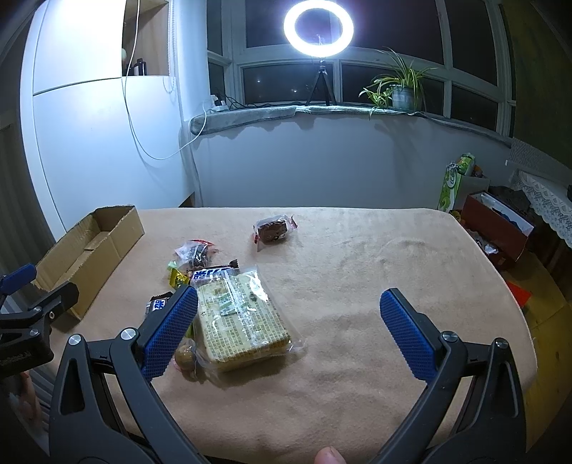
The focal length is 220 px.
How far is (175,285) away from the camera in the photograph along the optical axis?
0.273 m

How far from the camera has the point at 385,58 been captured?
1076 mm

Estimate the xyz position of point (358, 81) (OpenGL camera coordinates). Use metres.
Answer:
(0.490, 0.989, -1.216)

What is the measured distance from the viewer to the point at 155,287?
0.275m

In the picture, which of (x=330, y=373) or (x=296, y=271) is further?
(x=296, y=271)

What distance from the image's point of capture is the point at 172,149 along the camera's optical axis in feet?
2.399

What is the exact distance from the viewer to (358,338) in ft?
0.668

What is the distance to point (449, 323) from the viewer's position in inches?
7.68

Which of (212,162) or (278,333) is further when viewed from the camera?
(212,162)

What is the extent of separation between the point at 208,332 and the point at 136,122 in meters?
0.658

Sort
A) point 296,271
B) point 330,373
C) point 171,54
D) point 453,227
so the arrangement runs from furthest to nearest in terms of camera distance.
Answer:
1. point 171,54
2. point 453,227
3. point 296,271
4. point 330,373

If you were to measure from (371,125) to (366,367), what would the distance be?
78.1 centimetres

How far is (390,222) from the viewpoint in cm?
39.2

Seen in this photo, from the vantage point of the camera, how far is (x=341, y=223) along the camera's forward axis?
0.397 meters

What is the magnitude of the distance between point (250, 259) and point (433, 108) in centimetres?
176.9

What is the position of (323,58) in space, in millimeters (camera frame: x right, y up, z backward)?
(143, 664, -675)

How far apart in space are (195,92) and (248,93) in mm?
673
